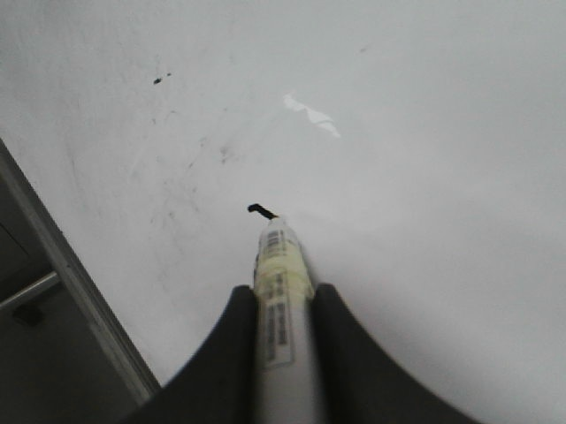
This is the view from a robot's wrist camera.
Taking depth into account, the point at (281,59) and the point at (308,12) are 0.02 m apart.
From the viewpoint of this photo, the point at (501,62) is 0.13 m away.
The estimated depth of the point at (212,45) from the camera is 0.20 m.
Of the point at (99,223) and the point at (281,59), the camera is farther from the point at (99,223).
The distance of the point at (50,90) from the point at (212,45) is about 0.14 m.
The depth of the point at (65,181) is 0.26 m.
